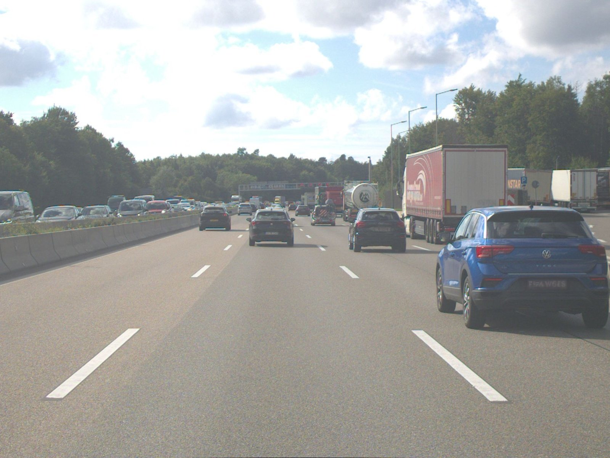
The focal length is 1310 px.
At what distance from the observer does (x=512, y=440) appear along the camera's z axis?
869 cm

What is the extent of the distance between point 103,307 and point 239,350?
6.32 meters

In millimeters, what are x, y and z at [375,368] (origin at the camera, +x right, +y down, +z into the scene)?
(675, 1332, 12555)

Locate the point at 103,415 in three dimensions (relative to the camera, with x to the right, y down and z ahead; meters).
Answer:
(-1.48, 1.36, 9.63)

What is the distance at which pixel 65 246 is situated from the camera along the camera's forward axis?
120ft

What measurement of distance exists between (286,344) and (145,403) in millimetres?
4496

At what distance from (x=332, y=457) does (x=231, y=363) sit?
472 centimetres

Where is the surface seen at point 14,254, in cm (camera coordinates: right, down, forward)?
(-659, 58, 2958)

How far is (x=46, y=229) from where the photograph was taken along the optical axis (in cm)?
3480

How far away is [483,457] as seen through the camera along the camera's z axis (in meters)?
8.03

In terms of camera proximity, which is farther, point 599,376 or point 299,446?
point 599,376

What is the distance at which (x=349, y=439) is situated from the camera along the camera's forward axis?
342 inches

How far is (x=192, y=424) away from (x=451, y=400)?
2.36 m

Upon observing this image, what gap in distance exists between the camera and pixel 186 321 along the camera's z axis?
1740cm

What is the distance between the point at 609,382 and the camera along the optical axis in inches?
459

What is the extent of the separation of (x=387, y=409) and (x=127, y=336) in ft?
20.1

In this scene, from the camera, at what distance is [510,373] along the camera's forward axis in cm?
1225

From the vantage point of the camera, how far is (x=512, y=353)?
13.7 meters

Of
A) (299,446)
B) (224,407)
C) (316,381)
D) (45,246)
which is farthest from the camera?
(45,246)

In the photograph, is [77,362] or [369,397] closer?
[369,397]

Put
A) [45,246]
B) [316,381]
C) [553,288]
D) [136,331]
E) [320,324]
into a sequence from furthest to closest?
[45,246], [320,324], [136,331], [553,288], [316,381]

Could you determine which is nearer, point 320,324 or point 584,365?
point 584,365

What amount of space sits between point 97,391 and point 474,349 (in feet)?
16.1
